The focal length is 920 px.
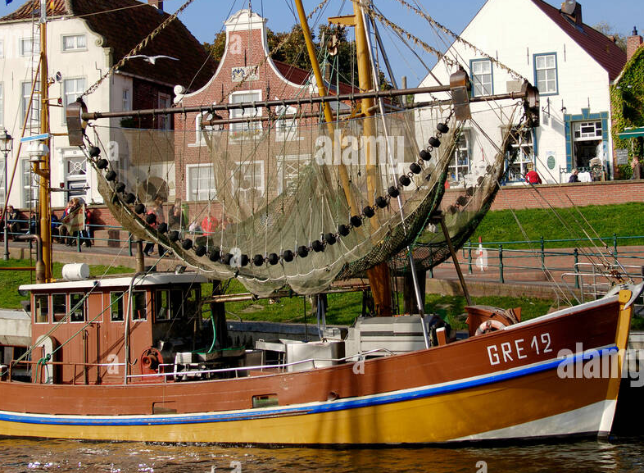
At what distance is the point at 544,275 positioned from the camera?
25401 millimetres

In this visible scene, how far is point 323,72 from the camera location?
19706 mm

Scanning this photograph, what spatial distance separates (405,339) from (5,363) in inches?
465

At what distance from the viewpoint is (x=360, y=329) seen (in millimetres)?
17046

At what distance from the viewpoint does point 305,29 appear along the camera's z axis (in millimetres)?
19785

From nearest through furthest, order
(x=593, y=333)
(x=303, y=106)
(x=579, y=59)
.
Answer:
(x=593, y=333)
(x=303, y=106)
(x=579, y=59)

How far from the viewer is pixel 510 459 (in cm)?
1513

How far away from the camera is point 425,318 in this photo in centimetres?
1708

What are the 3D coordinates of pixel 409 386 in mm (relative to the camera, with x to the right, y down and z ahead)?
(1517, 2595, 16063)

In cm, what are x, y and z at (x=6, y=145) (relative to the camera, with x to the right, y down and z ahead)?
(-988, -286, 2915)

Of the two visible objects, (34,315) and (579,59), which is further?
(579,59)

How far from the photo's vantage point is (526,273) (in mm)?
25854

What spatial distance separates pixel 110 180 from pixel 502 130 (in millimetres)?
8161

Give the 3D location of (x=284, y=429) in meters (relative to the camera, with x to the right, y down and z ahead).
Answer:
(-0.67, 3.52, 17.02)

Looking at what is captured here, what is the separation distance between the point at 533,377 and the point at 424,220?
10.8ft

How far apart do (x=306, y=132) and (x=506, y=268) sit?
10051mm

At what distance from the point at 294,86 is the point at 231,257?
68.7ft

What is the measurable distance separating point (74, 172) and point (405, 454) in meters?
27.8

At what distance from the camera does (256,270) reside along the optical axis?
58.2 feet

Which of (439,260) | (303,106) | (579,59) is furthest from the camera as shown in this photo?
(579,59)

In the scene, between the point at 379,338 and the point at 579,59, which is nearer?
the point at 379,338

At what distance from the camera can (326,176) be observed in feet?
58.2

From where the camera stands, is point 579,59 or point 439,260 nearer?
point 439,260
